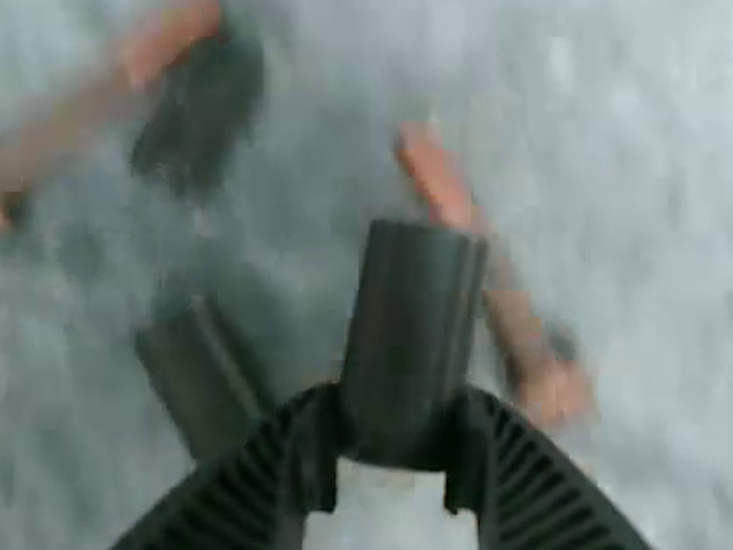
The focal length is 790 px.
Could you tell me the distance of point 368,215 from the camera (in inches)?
6.77

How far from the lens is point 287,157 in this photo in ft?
0.571

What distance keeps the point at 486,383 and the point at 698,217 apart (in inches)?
2.51

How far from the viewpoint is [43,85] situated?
0.574 ft

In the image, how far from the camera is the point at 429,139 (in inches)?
6.84

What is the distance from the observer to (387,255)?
0.406 ft

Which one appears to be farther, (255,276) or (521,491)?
(255,276)

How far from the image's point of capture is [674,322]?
0.170m

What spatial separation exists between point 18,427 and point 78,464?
0.044 feet

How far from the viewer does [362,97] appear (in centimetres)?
17.8

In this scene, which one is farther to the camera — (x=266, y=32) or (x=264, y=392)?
(x=266, y=32)

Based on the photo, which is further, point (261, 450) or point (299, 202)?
point (299, 202)

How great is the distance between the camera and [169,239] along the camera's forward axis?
6.64 inches

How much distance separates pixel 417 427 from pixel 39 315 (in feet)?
0.282

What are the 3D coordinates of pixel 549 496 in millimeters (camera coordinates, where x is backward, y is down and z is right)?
(-99, 28, 23)

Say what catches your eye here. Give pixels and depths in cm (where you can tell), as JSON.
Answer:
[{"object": "sleeve", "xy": [412, 322], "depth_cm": 12.1}, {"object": "bolt", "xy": [487, 271]}]

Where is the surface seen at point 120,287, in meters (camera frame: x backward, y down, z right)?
(-0.166, 0.002, -0.050)

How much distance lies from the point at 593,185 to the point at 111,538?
0.405ft
